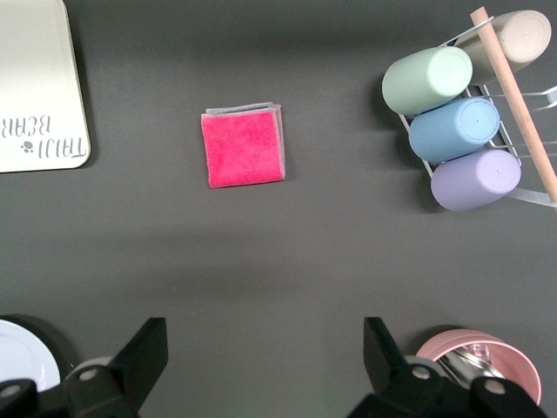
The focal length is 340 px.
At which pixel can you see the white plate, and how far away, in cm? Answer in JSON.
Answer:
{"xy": [22, 362], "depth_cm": 60.1}

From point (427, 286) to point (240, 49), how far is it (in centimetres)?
49.5

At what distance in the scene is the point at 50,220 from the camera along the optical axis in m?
0.57

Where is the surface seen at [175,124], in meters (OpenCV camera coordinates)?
(-0.168, -0.136, 0.534)

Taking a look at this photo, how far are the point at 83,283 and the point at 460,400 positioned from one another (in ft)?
2.11

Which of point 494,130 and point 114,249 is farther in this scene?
point 114,249

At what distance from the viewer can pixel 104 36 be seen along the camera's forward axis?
512 millimetres

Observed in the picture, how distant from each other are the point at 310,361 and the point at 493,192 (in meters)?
0.42

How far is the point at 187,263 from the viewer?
58.0cm

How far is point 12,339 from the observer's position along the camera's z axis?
1.926 ft

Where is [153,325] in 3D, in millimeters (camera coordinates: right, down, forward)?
(-54, 49, 143)

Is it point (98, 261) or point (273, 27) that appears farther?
point (98, 261)

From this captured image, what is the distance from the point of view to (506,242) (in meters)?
0.56

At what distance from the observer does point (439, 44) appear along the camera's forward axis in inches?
19.81

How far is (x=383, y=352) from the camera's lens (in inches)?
4.66

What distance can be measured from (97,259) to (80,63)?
1.058ft

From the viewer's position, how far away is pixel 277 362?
611 millimetres

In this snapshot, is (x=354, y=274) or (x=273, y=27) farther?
(x=354, y=274)
